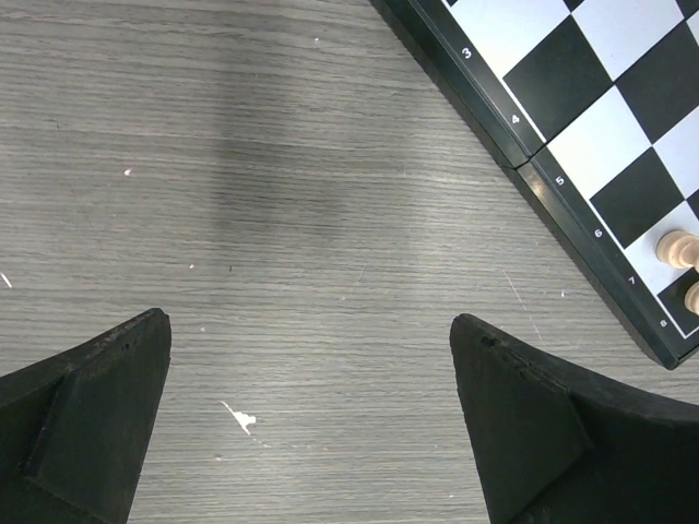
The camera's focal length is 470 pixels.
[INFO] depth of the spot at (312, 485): 25cm
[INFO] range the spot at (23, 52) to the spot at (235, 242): 10cm
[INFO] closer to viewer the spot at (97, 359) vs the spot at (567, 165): The spot at (97, 359)
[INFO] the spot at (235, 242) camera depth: 20cm
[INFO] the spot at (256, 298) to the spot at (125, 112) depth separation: 4cm
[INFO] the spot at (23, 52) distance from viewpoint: 16cm
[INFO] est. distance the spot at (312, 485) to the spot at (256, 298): 11cm
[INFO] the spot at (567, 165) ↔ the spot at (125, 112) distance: 17cm
